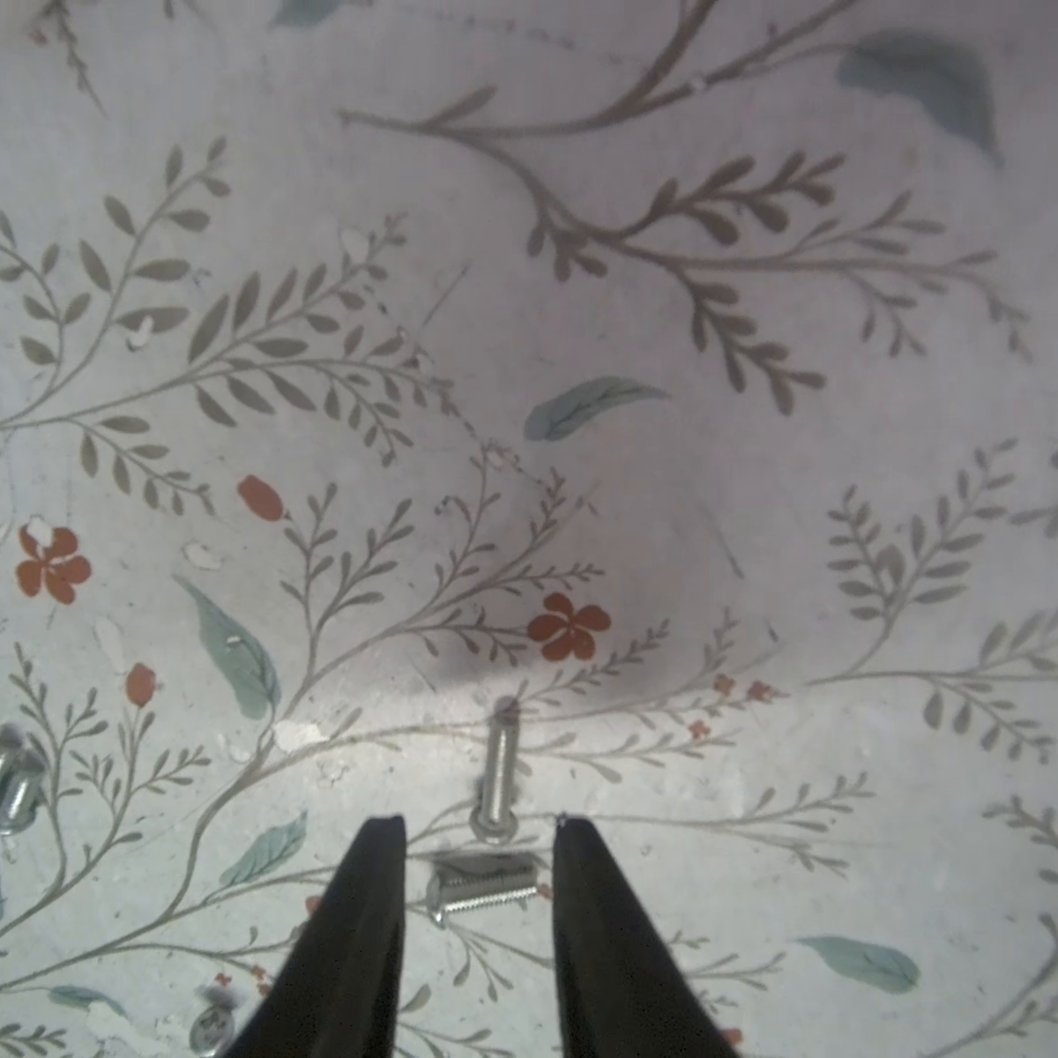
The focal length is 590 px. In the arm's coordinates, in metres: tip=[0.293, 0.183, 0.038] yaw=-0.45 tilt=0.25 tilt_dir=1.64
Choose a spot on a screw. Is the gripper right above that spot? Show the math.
Screw: at (492, 817)
Going straight down, the gripper lands at: (496, 745)
Gap right in the image ≈ -0.001 m
Gap up in the image ≈ -0.016 m
Image right, in the arm's axes = (cos(yaw), sin(yaw)) = (cos(-0.45), sin(-0.45)) = (0.900, -0.435)
Image up, in the arm's axes = (-sin(yaw), cos(yaw)) = (0.435, 0.900)
Move = gap right · image right + gap up · image up = -0.001 · (0.900, -0.435) + (-0.016) · (0.435, 0.900) = (-0.008, -0.014) m
Goal = tip + move = (0.293, 0.183) + (-0.008, -0.014) = (0.285, 0.169) m
Length of the move = √((-0.008)² + (-0.014)²) = 0.016 m
Lined up (within 0.02 m)? 0.016 < 0.02, so yes
